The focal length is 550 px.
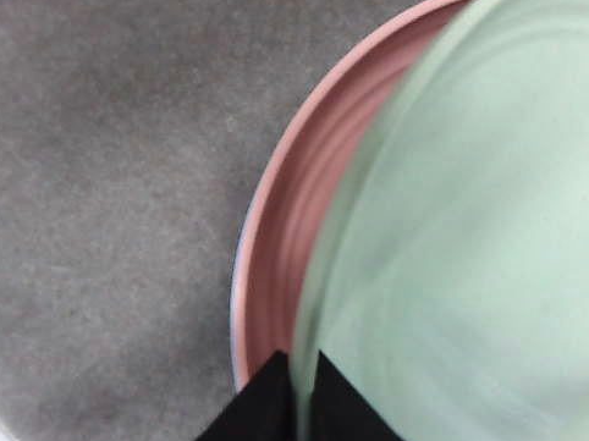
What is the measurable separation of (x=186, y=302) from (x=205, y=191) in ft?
0.120

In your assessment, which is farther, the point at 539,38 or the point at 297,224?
the point at 297,224

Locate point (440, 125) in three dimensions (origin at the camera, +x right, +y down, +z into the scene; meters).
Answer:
(0.031, -0.020, 0.118)

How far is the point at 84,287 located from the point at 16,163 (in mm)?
43

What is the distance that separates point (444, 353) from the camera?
135 millimetres

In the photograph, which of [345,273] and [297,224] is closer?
[345,273]

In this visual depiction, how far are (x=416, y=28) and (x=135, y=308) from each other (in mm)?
124

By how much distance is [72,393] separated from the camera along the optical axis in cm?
16.9

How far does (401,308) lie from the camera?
0.126 meters

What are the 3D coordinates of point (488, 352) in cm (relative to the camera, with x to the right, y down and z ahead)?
(5.0, 3.4, 14.1)

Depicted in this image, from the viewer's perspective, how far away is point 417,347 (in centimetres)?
13.1

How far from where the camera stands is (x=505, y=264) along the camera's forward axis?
0.137m

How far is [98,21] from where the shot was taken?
17.5cm

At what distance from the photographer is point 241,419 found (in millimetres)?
90

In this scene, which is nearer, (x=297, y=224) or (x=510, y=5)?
(x=510, y=5)

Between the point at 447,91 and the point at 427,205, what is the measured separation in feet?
0.081

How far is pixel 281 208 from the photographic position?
161mm

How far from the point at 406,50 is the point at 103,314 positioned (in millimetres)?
125

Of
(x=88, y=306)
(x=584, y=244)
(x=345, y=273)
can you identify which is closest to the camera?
(x=345, y=273)

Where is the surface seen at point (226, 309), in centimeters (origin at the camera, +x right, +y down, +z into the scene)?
(-2.2, 2.9, 18.0)

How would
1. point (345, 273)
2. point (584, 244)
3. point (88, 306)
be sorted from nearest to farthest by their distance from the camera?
point (345, 273)
point (584, 244)
point (88, 306)

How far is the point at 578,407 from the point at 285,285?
0.088 m

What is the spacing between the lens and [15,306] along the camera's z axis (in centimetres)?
16.6
